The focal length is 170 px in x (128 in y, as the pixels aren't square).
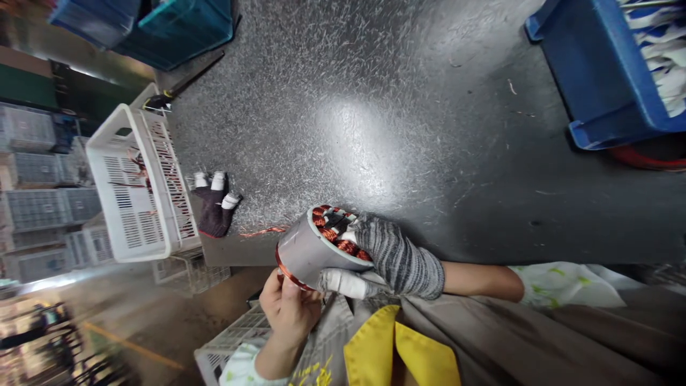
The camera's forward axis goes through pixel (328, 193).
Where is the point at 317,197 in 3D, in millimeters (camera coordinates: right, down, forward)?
(-19, 10, 292)

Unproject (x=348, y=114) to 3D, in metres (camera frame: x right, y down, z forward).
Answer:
(0.030, -0.159, 0.259)

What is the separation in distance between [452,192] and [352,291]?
19.0 centimetres

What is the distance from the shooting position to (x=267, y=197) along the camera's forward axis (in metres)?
0.339

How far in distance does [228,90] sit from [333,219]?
1.359 ft

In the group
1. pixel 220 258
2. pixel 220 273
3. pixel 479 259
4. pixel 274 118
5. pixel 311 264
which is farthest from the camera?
pixel 220 273

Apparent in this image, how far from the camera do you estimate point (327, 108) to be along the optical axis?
271mm

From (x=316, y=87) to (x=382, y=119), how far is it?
13.6 cm

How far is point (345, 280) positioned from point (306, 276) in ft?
0.146

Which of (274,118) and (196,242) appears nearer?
(274,118)

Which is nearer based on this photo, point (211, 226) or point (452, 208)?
point (452, 208)

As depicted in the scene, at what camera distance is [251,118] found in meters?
0.335

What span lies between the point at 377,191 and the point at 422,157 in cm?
8.3

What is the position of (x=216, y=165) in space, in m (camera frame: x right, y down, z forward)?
(-0.257, -0.085, 0.392)

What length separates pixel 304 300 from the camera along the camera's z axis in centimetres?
20.7

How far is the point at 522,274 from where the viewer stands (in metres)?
0.193

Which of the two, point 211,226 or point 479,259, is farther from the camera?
point 211,226

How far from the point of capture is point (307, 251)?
0.553 feet

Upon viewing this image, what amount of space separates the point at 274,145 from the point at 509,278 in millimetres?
407

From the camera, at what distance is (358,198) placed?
0.864ft

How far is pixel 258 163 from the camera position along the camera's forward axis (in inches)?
13.35

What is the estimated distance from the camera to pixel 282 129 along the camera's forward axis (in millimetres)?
310

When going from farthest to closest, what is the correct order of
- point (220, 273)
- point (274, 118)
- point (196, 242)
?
point (220, 273) → point (196, 242) → point (274, 118)
